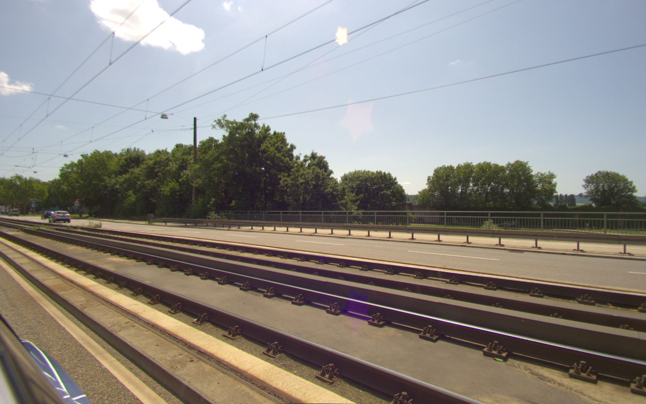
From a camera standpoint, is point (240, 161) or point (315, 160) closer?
point (240, 161)

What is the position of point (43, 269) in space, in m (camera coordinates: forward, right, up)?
(7.77, -6.36, -1.54)

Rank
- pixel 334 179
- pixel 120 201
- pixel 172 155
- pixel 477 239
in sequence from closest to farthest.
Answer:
pixel 477 239
pixel 334 179
pixel 172 155
pixel 120 201

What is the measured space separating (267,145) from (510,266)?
28.3 m

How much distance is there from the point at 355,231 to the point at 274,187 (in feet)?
58.0

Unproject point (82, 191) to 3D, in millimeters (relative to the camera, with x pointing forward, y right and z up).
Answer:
(70429, -49436, 1969)

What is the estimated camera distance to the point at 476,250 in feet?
43.8

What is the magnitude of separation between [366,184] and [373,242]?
57803 mm

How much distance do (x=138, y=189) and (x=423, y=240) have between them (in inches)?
2339

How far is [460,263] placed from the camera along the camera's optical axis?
32.2 feet

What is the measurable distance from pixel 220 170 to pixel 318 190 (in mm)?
10101

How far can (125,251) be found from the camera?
12.2 meters

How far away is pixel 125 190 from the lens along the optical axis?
2352 inches

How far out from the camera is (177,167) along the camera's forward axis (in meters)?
47.9

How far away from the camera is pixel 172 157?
57.2m

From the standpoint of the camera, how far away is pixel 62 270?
7.67 meters

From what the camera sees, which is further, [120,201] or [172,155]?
[120,201]

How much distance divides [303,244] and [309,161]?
2271cm

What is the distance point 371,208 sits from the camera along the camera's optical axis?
71.0 meters

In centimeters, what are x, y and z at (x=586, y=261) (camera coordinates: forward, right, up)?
(1067, 855, -187)

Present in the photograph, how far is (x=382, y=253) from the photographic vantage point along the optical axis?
12159mm

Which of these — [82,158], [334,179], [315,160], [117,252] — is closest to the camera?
[117,252]
